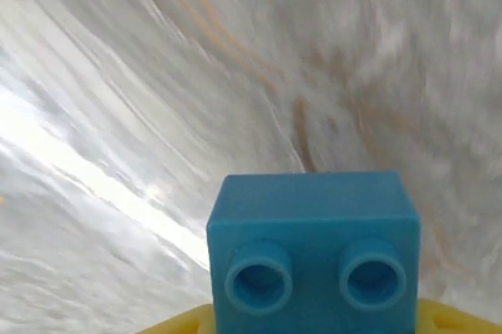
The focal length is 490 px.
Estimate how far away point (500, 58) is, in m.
0.125
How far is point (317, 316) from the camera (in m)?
0.077
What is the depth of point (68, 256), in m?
0.136
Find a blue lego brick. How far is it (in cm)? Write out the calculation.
Position in the image: (314, 253)
Endpoints: (215, 308), (415, 308)
Span in the image = 415 − 215 = 200 px
Actual span ≈ 3.1 cm
Depth = focal length × actual span ÷ span in the image = 490 × 3.1 ÷ 200 = 7.6 cm
